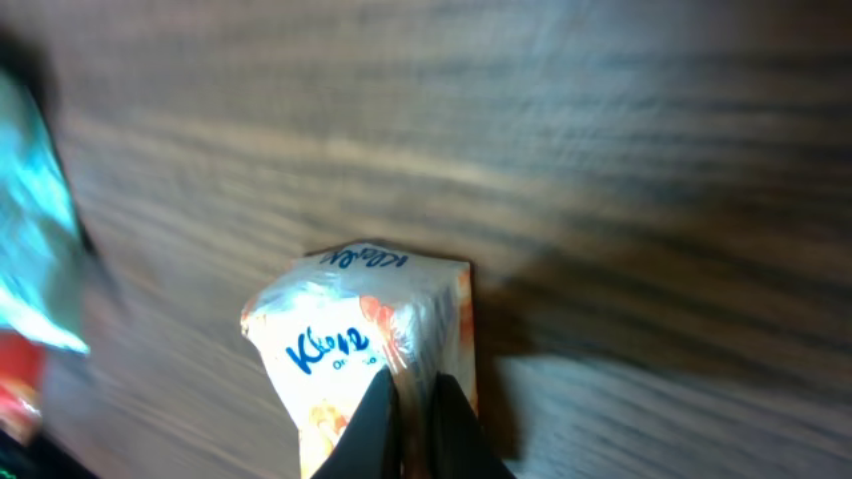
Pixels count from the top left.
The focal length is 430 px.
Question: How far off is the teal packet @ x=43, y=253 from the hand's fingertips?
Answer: roughly 17.0 centimeters

